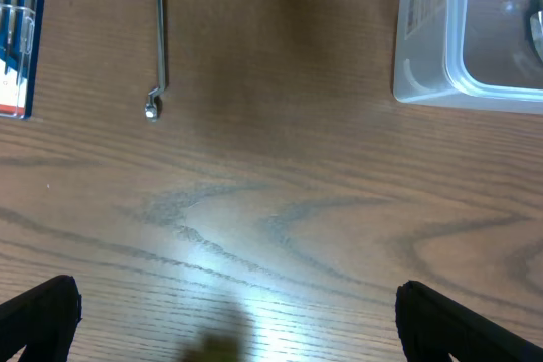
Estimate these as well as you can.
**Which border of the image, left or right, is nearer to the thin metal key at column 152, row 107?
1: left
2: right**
1

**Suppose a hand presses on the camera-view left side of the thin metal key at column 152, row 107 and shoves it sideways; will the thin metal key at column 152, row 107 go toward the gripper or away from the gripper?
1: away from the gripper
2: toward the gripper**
2

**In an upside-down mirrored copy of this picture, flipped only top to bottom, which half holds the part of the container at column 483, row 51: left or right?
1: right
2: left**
1

